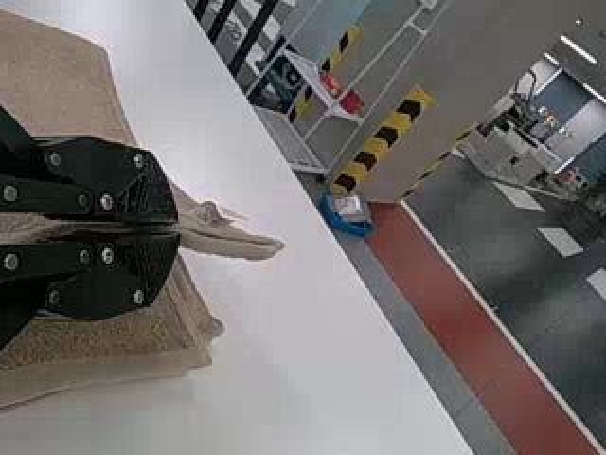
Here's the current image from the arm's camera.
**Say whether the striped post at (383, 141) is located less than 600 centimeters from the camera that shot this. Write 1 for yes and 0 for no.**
1

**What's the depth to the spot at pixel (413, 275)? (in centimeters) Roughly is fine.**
250

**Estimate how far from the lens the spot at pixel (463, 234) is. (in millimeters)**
3687

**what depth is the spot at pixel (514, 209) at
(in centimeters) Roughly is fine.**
601

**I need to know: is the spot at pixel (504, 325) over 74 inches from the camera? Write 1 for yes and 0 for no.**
1

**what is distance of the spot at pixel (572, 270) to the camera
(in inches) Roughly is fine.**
219

